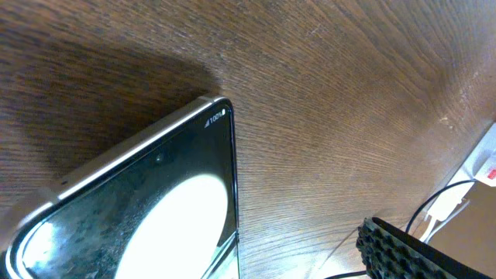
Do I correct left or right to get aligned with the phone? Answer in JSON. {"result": "left"}
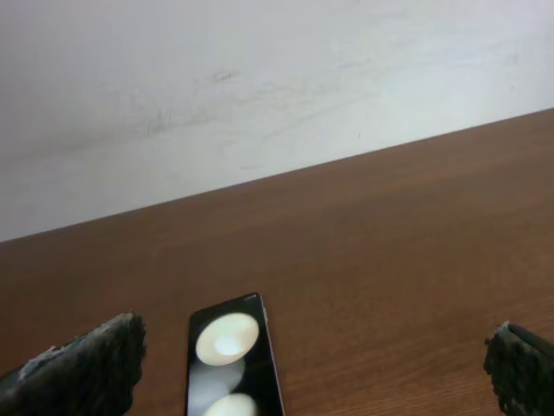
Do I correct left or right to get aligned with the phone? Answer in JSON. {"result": "left"}
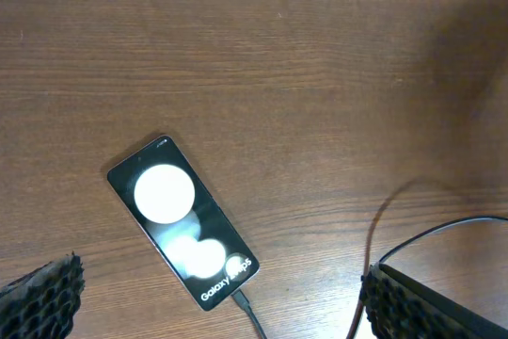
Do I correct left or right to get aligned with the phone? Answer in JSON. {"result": "left"}
